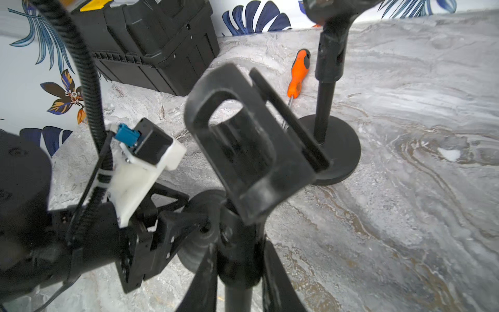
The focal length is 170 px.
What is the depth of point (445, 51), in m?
0.308
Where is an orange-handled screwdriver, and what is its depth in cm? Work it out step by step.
Location: (302, 61)
Opposite edges: (294, 98), (304, 48)
Size in the image = √((304 - 294)² + (98 - 48)²) = 51 px
Physical size ≈ 10.6 cm
Distance from the camera = focal length × physical size / size in the image = 170 × 10.6 / 51 = 35.3 cm
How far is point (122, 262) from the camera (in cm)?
17.7
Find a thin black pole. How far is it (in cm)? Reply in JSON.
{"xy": [326, 87], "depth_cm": 17.5}
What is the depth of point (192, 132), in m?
0.069
